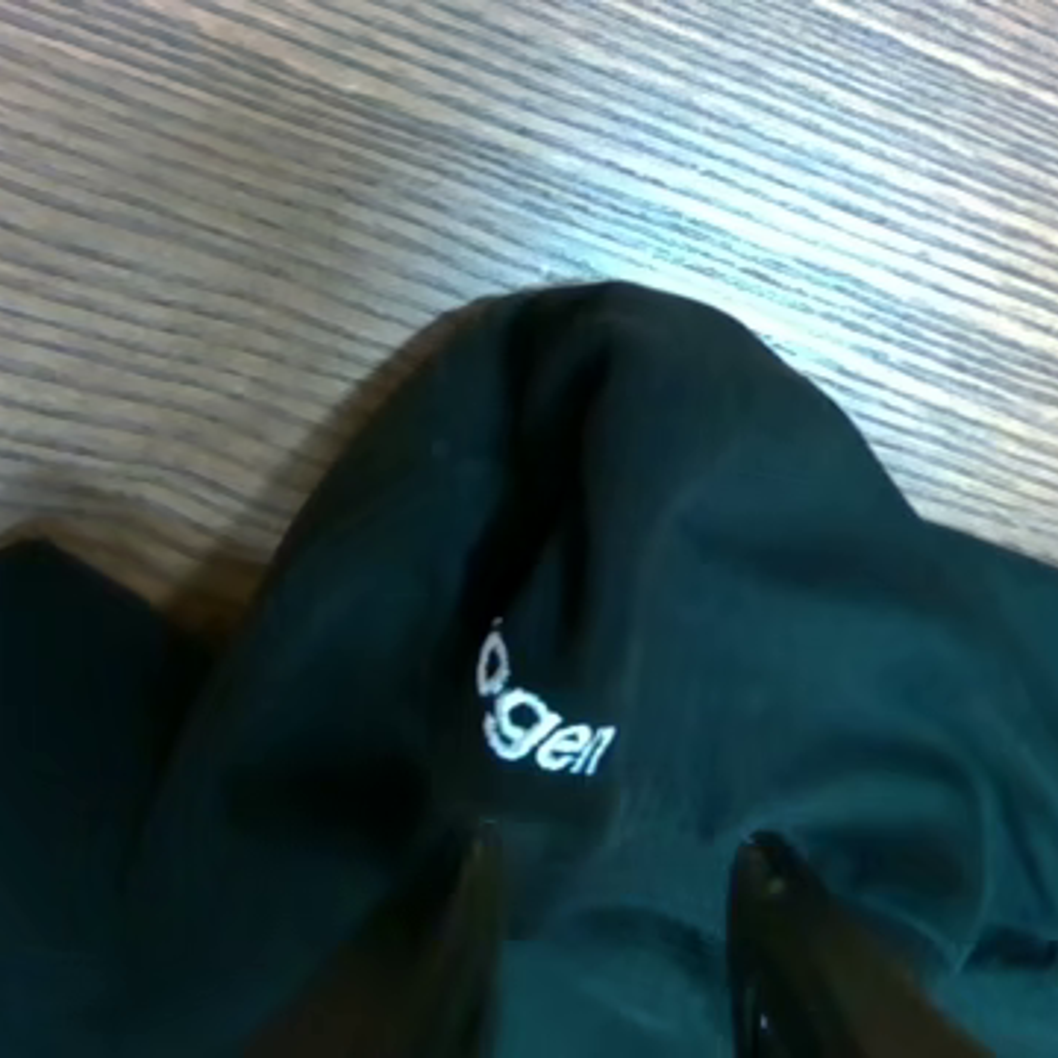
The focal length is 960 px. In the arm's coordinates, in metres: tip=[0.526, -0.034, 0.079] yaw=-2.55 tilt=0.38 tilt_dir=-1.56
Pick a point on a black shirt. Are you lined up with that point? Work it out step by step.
Black shirt: at (650, 530)
Going straight down, the gripper lands at: (533, 680)
Offset right in the picture ~ 0.020 m
Offset up in the picture ~ 0.024 m
Picture right, in the arm's axes = (cos(yaw), sin(yaw)) = (cos(-2.55), sin(-2.55)) = (-0.830, -0.558)
Picture up, in the arm's axes = (-sin(yaw), cos(yaw)) = (0.558, -0.830)
Move = offset right * picture right + offset up * picture up = 0.020 * (-0.830, -0.558) + 0.024 * (0.558, -0.830) = (-0.003, -0.031) m
Target = tip + move = (0.526, -0.034) + (-0.003, -0.031) = (0.523, -0.065) m
Length of the move = sqrt((-0.003)**2 + (-0.031)**2) = 0.031 m
Lined up (within 0.02 m)? 0.031 >= 0.02, so no
